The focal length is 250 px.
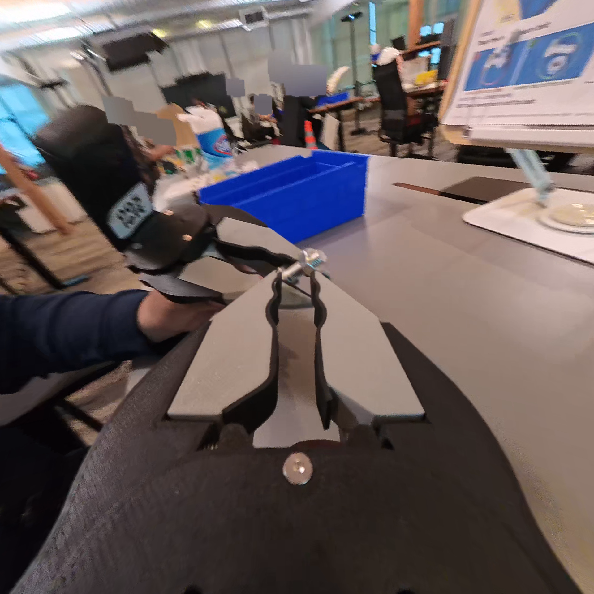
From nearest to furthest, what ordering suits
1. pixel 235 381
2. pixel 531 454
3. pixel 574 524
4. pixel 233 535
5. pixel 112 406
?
pixel 233 535
pixel 235 381
pixel 574 524
pixel 531 454
pixel 112 406

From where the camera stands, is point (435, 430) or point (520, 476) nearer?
point (435, 430)

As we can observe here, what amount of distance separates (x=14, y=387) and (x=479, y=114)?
0.641 m

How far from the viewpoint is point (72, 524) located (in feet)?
0.148

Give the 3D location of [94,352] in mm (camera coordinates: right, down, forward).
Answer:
(-242, 67, 298)

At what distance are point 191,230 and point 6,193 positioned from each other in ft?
8.935

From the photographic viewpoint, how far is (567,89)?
23.2cm

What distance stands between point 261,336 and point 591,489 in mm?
208

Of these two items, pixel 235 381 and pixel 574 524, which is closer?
pixel 235 381

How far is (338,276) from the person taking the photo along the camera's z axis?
0.352 meters

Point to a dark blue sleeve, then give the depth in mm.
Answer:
(64, 331), 285 mm

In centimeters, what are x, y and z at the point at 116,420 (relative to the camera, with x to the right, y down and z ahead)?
(-4.4, 3.0, 6.1)

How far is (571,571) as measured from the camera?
12.1 centimetres

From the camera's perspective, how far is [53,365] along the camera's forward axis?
29.7cm

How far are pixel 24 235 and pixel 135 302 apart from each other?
22.372 ft

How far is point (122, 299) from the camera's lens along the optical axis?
306 mm

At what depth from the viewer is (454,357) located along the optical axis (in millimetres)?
220

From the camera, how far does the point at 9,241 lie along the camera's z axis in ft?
7.082
